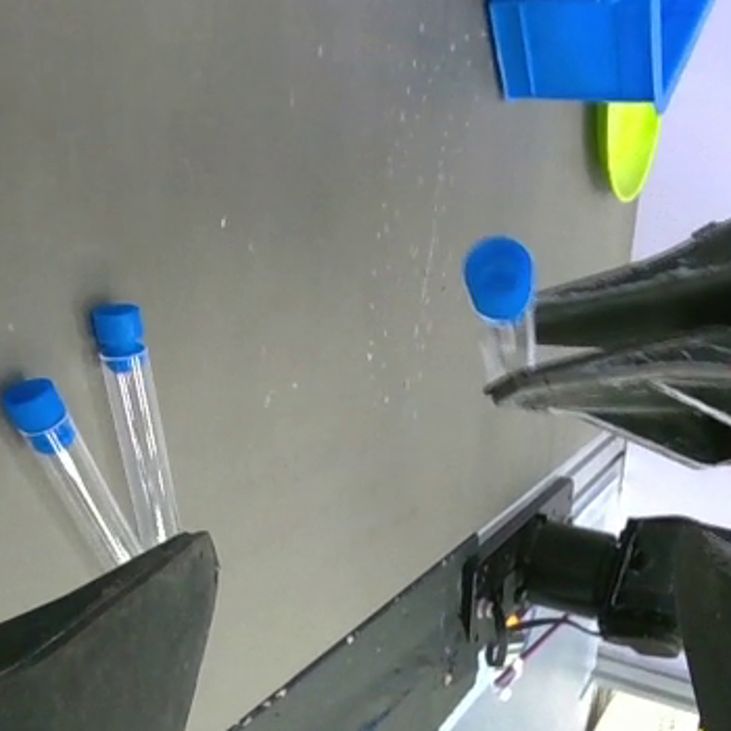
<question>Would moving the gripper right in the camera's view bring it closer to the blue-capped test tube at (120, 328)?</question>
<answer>no</answer>
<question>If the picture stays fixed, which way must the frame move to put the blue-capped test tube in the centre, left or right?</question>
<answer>left</answer>
